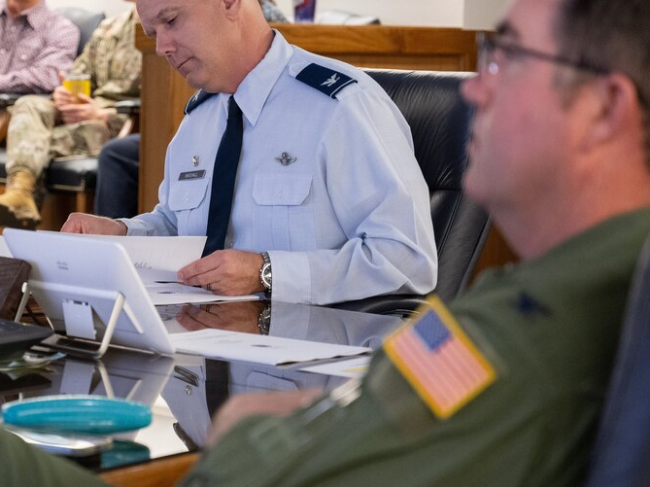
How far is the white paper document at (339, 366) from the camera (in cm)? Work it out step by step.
Edge pixels: (300, 370), (370, 358)
Real span ≈ 8.3 cm
Span in the image = √((370 - 300)² + (370 - 358)²) = 71 px
Focal length ≈ 2270 px
Distance from the camera = focal length · real span / span in the image = 2270 · 8.3 / 71 = 265.4 cm
